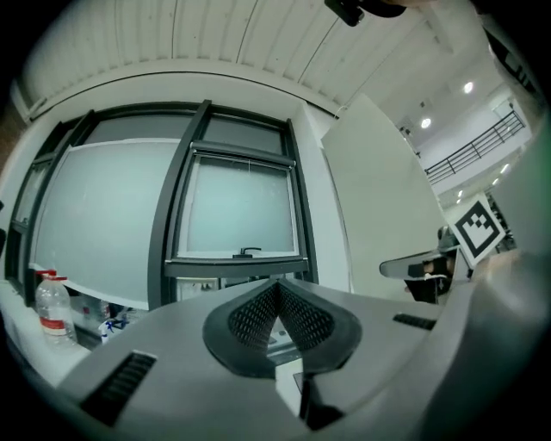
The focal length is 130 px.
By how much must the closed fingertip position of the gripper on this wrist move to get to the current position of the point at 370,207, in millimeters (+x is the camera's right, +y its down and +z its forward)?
(394, -104, 371)

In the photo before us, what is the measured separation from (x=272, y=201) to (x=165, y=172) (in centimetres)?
79.6

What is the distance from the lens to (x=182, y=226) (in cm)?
66.9

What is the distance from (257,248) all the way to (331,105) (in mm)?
1879

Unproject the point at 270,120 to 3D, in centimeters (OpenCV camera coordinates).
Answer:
(-5.9, -111.1, 125.2)

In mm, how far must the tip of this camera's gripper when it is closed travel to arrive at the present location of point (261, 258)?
661

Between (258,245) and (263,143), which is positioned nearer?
(258,245)

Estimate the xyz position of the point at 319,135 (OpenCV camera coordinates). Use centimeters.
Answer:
(34.8, -66.5, 90.2)

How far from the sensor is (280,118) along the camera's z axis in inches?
49.99

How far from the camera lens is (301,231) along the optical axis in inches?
34.60

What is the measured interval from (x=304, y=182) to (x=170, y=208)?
93.1 centimetres

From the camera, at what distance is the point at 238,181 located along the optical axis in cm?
91.8

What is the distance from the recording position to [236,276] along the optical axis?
26.04 inches

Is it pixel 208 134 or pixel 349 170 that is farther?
pixel 208 134

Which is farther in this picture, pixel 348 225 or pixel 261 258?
pixel 261 258

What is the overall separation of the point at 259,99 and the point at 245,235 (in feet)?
4.403

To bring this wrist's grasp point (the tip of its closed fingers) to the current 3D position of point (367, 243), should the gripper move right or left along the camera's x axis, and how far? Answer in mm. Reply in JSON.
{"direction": "right", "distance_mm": 381}

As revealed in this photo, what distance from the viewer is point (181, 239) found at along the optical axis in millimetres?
649

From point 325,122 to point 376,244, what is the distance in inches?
52.87

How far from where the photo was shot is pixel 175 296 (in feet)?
1.849

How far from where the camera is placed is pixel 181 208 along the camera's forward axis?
2.208 feet

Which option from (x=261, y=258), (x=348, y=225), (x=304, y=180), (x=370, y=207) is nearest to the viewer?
(x=370, y=207)

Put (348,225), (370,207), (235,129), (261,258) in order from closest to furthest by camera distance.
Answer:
1. (370,207)
2. (348,225)
3. (261,258)
4. (235,129)

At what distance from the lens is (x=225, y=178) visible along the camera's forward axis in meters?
0.884

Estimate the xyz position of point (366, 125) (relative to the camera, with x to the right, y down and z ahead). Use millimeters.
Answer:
(437, -455, 473)

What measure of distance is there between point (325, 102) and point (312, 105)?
22.1 cm

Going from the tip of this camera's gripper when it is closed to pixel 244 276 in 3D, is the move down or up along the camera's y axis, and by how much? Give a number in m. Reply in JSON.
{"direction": "down", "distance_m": 0.270}
